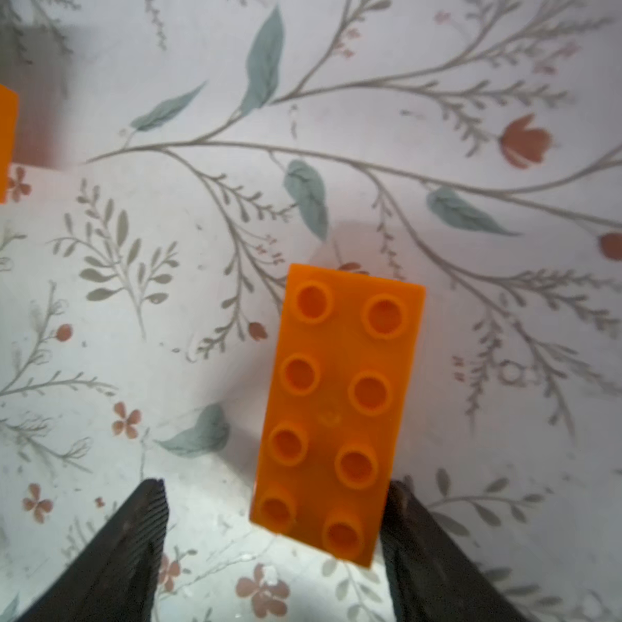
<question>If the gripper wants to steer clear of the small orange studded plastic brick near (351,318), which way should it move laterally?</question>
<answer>left</answer>
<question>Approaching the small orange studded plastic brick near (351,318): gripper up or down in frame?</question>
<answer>up</answer>
